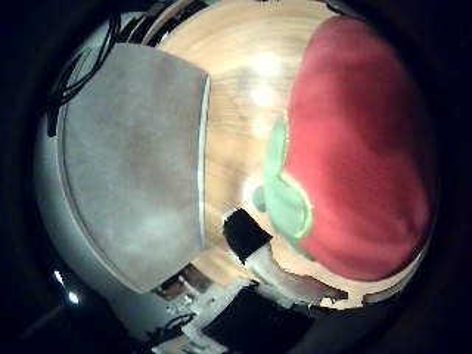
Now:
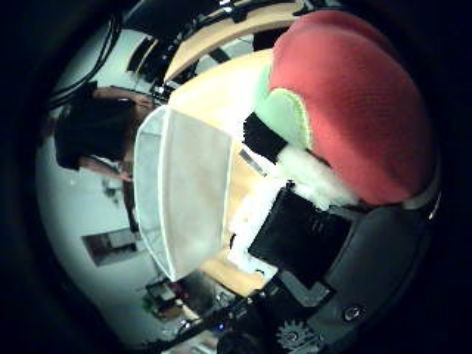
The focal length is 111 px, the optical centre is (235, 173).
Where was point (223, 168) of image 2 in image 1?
[187, 130]
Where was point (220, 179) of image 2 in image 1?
[181, 151]
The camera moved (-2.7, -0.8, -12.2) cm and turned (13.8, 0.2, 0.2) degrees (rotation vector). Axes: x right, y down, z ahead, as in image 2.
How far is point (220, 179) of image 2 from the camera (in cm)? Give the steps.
Match in image 1: (181, 151)
Lens distortion: small
Without the rotation = (181, 151) rotated by (-13.8, -0.2, -0.2) degrees = (181, 178)
Parallax in x = 181 − 220 = -39 px
Pixels from centre = 181 − 235 = -54 px
Depth = (focal length × move right − pixels from centre × move ahead) / parallax = (111 × (-2.7) − (-54) × (-12.2)) / (-39) = (-299.7 − 658.8) / (-39) = -958.5 / (-39) = 24.6 cm
